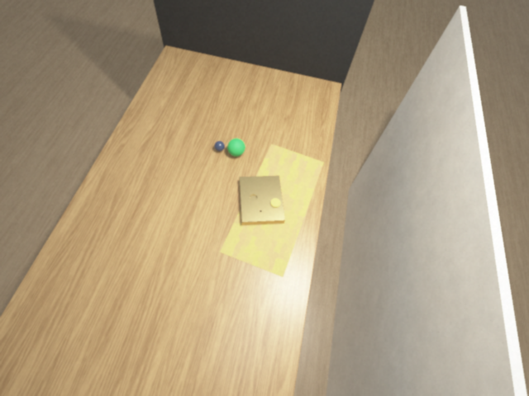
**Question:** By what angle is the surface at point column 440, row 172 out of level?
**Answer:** 90 deg.

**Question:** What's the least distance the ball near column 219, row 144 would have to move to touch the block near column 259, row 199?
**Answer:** 13.8 centimeters.

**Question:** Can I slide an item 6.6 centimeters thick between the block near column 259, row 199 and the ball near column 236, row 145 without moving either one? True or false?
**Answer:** True.

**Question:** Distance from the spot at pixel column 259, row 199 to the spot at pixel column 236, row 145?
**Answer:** 21.8 centimeters.

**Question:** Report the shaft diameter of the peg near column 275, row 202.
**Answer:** 3.3 centimeters.

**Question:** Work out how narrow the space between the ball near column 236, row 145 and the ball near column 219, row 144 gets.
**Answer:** 1.3 centimeters.

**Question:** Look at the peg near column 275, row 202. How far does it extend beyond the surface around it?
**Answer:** 0.9 centimeters.

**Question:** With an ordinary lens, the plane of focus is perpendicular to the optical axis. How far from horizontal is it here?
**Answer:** 29 deg.

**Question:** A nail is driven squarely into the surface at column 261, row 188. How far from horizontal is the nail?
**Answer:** 90 deg.

